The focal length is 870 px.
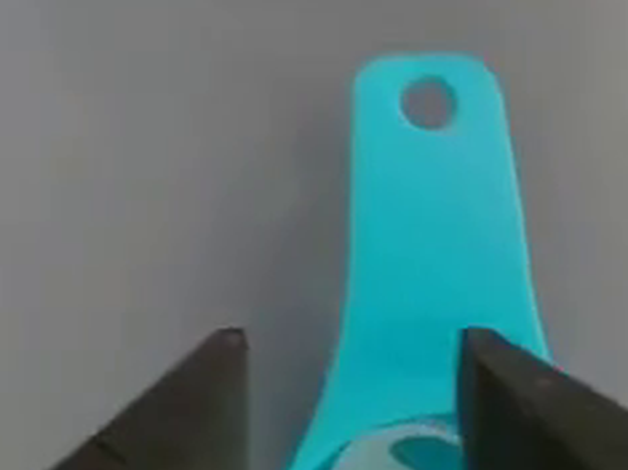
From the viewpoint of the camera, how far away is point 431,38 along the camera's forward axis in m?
0.20

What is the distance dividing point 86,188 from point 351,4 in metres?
0.07

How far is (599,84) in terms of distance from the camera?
0.20 m

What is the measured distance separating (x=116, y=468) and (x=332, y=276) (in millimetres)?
133

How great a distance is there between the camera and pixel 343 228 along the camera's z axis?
0.20m

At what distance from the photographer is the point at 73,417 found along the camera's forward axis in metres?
0.20

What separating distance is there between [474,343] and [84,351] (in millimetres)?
121

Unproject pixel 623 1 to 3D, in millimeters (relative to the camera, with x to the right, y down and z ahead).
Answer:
(70, -53, 199)

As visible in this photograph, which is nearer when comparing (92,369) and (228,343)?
(228,343)

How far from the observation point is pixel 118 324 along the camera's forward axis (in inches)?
7.88

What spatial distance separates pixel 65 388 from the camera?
20.1 centimetres

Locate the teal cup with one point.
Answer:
(418,260)

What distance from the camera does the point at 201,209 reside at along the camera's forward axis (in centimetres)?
20.0

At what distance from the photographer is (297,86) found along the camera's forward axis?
0.20m

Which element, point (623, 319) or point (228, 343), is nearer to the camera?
point (228, 343)

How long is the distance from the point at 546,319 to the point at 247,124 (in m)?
0.08

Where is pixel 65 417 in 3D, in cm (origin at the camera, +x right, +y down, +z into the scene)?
(-5.7, 4.2, 20.1)
